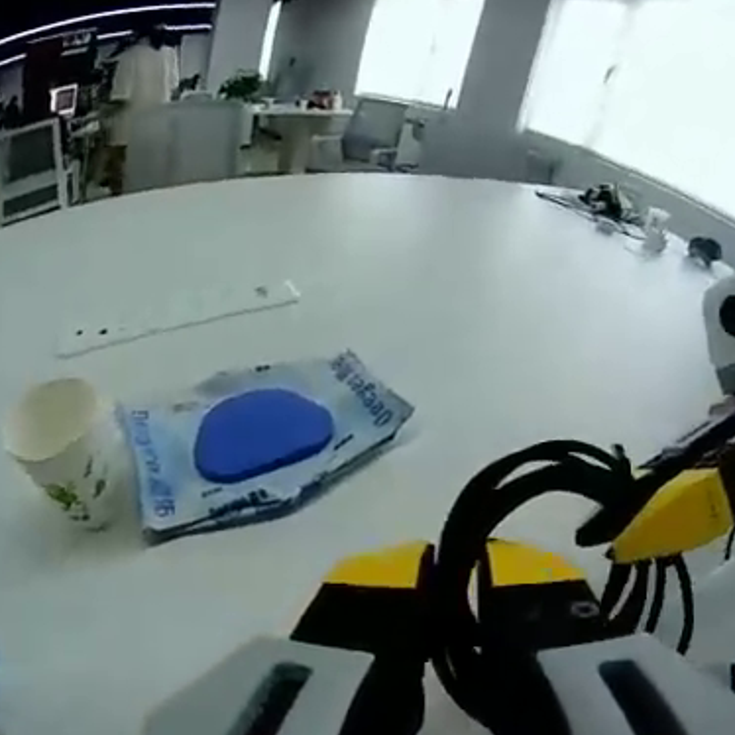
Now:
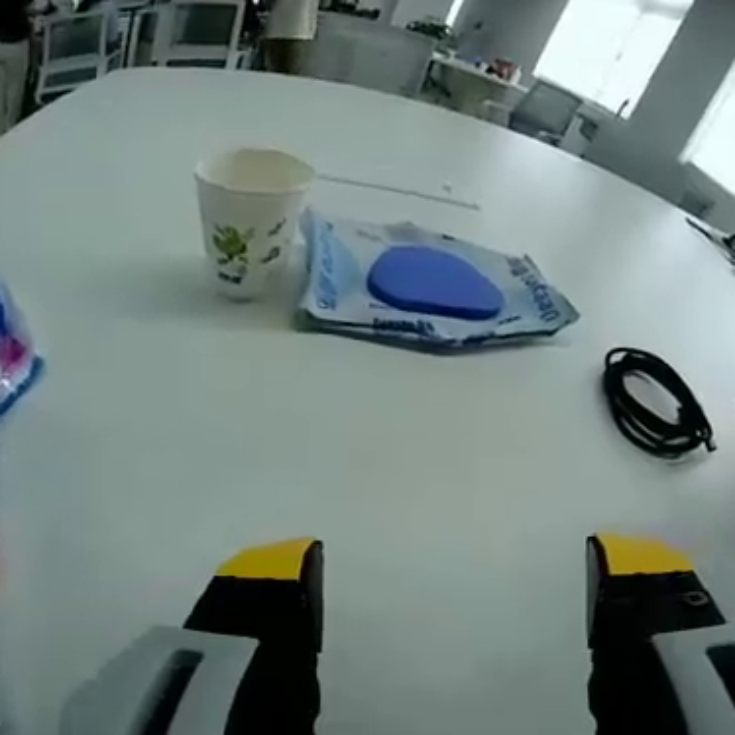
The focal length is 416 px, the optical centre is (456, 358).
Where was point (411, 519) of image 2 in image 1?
hidden
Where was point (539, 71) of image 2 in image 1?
[360, 89]
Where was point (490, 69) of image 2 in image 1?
[310, 104]
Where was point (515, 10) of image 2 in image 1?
[325, 35]
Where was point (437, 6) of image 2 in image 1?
[248, 56]
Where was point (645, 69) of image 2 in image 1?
[461, 53]
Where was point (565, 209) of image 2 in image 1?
[394, 252]
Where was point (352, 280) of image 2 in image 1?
[181, 467]
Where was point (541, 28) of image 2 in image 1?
[352, 45]
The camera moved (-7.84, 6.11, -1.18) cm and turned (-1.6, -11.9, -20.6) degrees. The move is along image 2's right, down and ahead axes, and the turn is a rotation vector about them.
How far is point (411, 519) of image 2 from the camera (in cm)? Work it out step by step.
Match in image 1: hidden, so can't triangulate
Depth ≈ 18.9 cm
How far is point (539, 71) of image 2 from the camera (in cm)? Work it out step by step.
Match in image 1: (360, 89)
Lens distortion: too large to triangulate
Depth ≈ 369.0 cm
